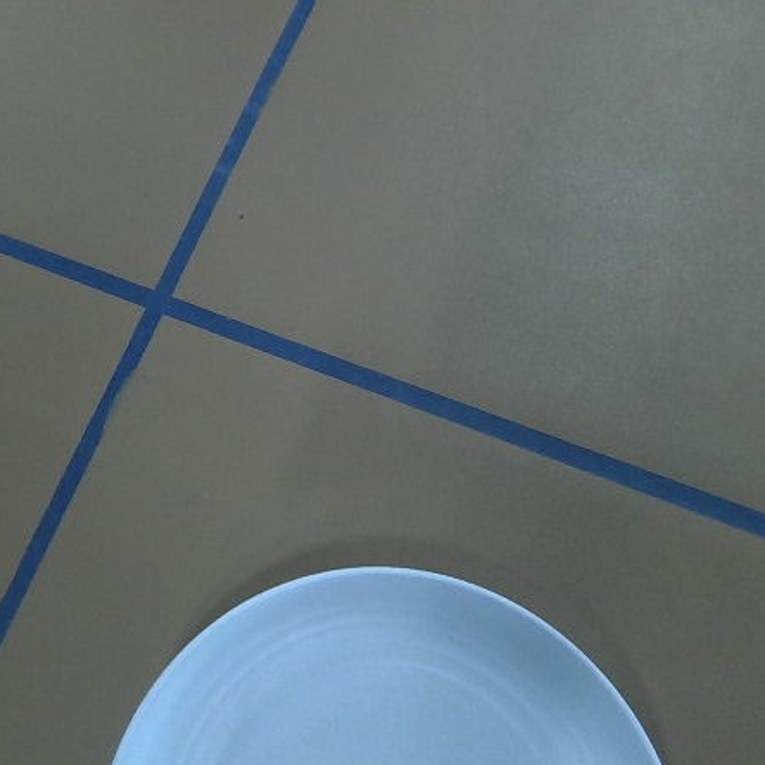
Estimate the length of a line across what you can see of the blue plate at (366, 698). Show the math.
Physical span ≈ 19.5 cm
Edge pixels: (145, 698), (620, 698)
Apparent span = 620 - 145 = 475 px
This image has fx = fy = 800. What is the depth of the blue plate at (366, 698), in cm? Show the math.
Depth = focal length · physical span / apparent span = 800 · 19.5 / 475 = 32.8 cm
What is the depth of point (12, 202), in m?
0.431
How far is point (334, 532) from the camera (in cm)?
36.8
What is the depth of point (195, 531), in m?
0.376
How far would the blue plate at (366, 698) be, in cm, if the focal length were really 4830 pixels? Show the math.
Depth = focal length · physical span / apparent span = 4830 · 19.5 / 475 = 198.3 cm
